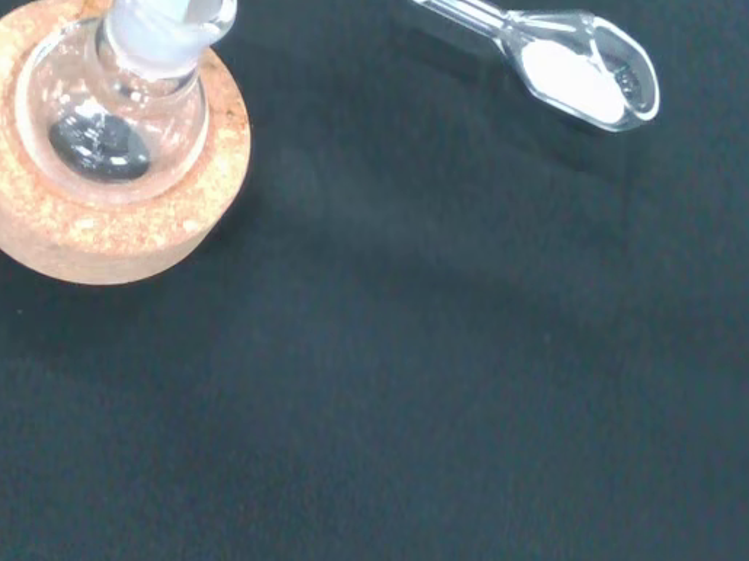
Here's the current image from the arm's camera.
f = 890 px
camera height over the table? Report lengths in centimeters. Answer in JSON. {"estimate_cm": 25.0}
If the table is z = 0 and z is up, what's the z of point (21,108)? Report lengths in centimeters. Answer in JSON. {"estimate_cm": 3.1}
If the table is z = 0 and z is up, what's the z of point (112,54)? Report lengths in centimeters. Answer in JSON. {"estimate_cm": 7.0}
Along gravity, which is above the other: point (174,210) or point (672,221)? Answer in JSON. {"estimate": "point (174,210)"}
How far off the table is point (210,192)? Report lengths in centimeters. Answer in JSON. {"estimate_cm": 3.0}
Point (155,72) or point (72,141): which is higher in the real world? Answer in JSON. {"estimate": "point (155,72)"}
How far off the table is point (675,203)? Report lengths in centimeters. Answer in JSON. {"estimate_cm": 0.0}
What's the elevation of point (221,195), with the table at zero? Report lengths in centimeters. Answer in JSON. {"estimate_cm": 2.9}
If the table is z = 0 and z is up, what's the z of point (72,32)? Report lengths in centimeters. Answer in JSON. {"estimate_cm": 4.4}
